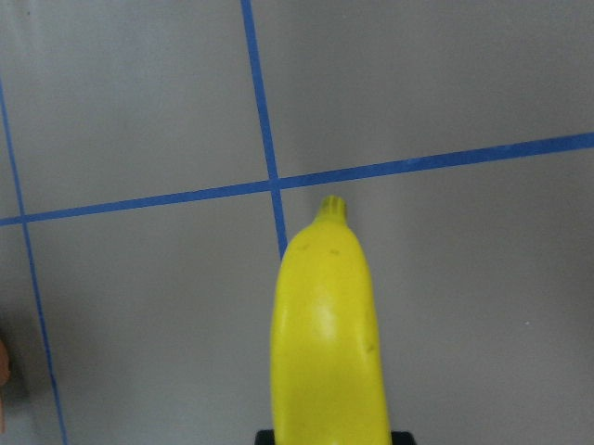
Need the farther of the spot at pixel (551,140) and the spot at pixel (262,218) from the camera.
the spot at pixel (262,218)

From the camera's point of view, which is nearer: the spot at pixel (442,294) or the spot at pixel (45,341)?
the spot at pixel (442,294)

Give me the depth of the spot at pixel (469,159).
31.6 cm

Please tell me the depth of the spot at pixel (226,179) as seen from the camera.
41.7 cm

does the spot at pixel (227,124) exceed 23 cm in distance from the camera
yes

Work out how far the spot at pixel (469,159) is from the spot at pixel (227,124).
21.9 cm

